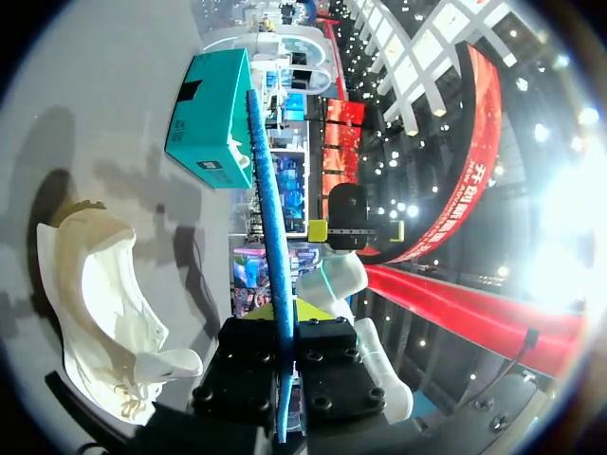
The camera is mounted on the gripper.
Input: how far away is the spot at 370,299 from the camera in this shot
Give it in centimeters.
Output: roughly 698.9 centimeters
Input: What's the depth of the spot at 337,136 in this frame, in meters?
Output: roughly 7.038 meters
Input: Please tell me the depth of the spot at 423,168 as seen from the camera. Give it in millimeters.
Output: roughly 4760 millimeters
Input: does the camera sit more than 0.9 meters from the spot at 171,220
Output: no
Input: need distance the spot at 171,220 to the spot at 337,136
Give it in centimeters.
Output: roughly 769.4 centimeters
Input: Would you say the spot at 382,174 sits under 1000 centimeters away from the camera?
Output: yes
